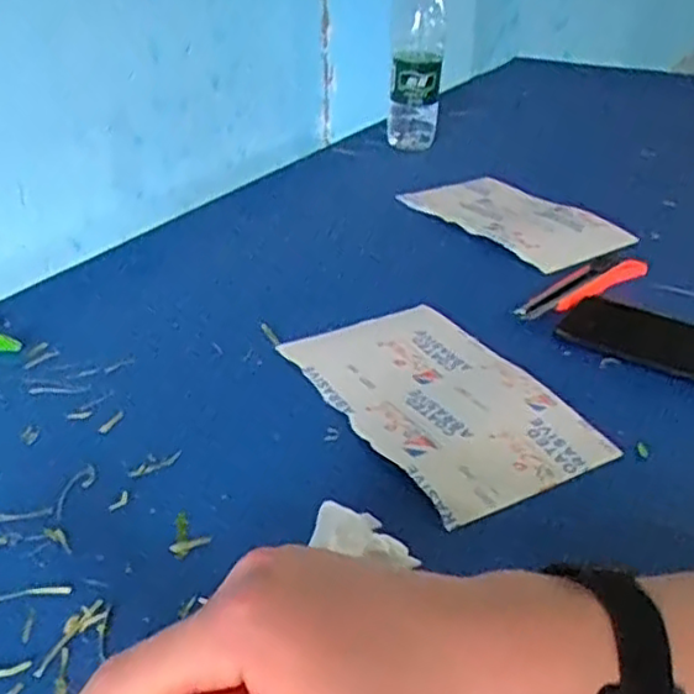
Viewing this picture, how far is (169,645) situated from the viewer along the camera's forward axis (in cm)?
25.0

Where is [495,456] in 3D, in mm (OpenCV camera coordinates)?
(95, 70, 492)

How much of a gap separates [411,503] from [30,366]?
0.319m

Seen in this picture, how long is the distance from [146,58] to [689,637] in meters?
1.778

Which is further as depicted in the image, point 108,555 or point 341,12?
point 341,12

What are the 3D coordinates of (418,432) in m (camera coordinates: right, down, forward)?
(0.047, 0.056, 0.509)

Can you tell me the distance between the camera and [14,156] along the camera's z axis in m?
1.623

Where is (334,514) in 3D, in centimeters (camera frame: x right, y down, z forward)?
(-0.7, 9.2, 42.6)

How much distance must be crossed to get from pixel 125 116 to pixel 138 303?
4.101 ft

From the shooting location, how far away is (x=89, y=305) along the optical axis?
2.203 ft

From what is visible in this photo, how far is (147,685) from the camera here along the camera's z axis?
248mm

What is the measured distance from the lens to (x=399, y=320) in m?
0.640

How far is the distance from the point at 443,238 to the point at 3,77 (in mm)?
1161

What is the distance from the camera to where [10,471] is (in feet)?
1.597

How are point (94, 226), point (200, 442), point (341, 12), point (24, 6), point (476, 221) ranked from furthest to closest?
point (341, 12) → point (94, 226) → point (24, 6) → point (476, 221) → point (200, 442)

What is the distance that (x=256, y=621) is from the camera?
246mm

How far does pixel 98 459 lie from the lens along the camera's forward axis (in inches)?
19.57

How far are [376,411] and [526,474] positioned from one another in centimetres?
11.2

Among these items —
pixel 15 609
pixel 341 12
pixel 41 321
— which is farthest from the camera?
pixel 341 12

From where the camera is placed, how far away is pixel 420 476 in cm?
47.1

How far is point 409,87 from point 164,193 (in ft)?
3.499

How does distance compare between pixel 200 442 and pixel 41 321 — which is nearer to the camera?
pixel 200 442

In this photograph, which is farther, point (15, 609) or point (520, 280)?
point (520, 280)
